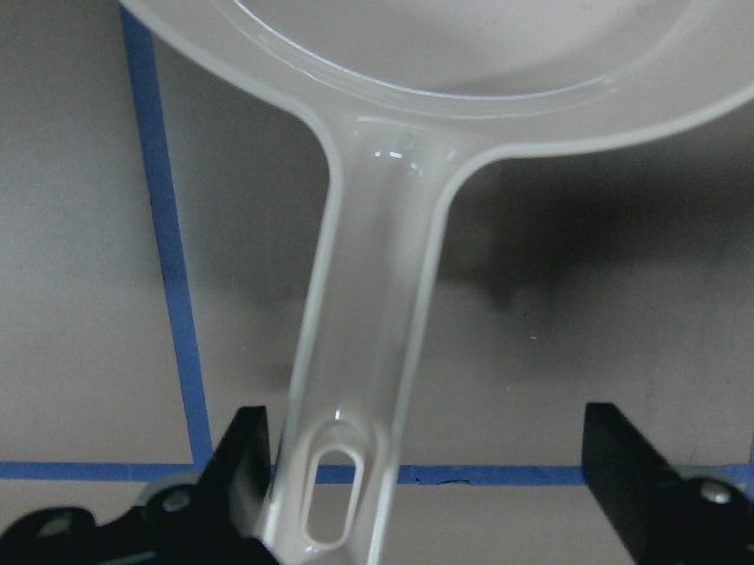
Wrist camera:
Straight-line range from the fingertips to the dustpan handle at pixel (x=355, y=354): 28 millimeters.
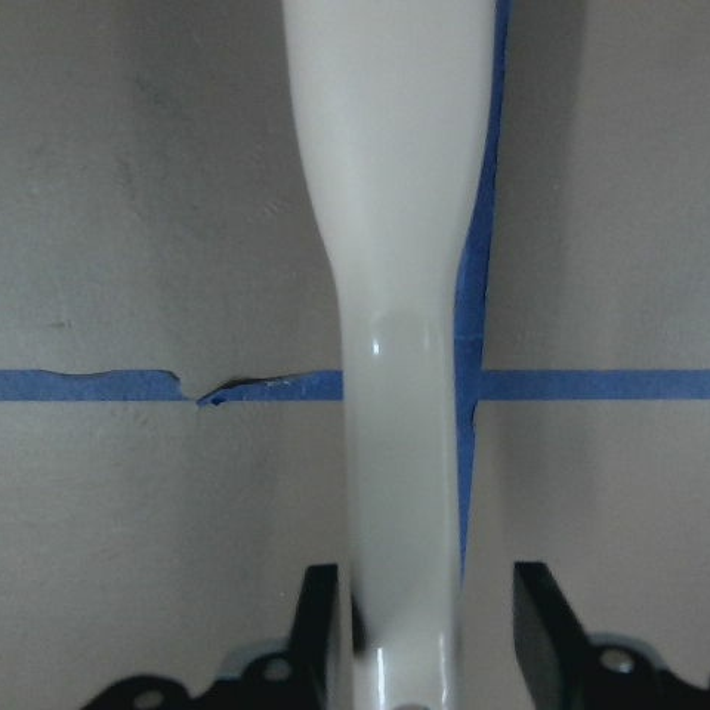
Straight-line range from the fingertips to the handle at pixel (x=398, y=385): 59 millimeters.
